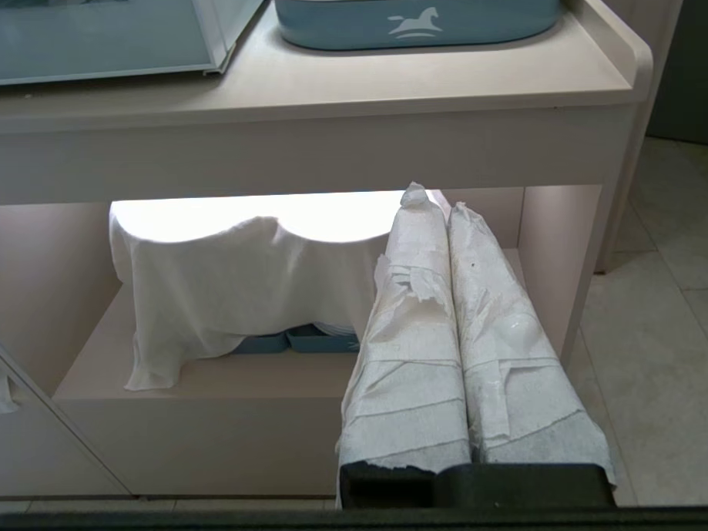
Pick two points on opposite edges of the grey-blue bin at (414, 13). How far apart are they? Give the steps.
True size ≈ 31.3 cm
Edges: (277, 13), (559, 13)
Apparent size = 559 − 277 = 282 px
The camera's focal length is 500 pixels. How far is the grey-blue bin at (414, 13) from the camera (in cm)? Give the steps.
Depth = focal length × true size / apparent size = 500 × 31.3 / 282 = 55.5 cm
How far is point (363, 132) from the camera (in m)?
0.479
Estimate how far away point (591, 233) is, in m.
0.561
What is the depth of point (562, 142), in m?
0.486
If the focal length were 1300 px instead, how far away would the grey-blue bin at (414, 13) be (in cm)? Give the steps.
Depth = focal length × true size / apparent size = 1300 × 31.3 / 282 = 144.3 cm
